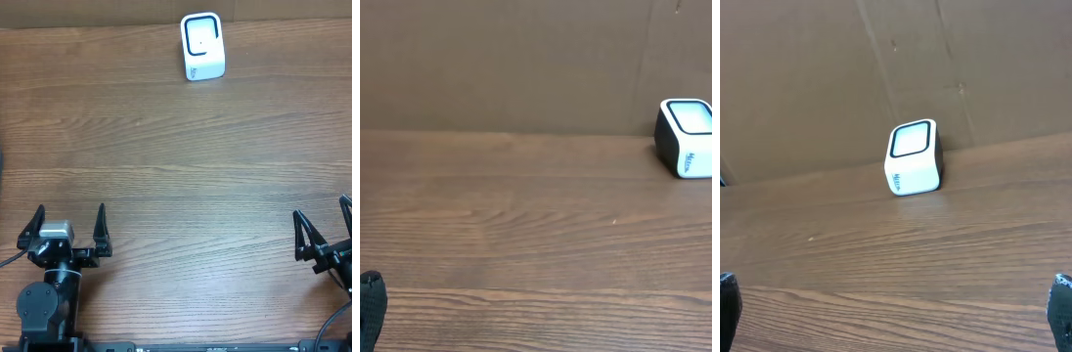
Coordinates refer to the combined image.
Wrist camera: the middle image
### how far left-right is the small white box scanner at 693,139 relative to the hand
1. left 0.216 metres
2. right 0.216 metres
2. right 0.216 metres

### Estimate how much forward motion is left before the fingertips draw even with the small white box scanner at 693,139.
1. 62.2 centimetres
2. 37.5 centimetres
2. 37.5 centimetres

